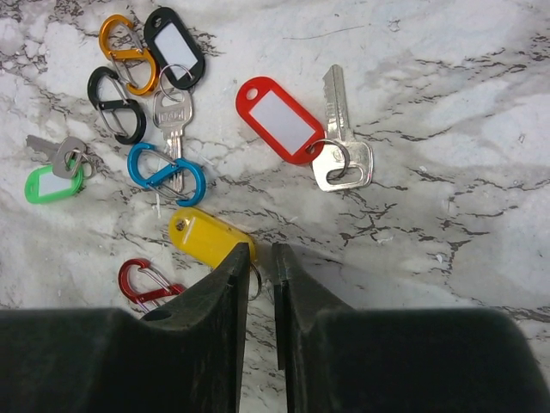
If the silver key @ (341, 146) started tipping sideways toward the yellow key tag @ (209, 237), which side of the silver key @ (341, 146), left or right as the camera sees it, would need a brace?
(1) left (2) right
(1)
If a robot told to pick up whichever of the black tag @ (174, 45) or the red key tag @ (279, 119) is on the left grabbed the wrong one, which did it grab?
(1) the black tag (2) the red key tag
(2)
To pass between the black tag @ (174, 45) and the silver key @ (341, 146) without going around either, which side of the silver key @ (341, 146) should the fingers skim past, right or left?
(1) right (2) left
(2)
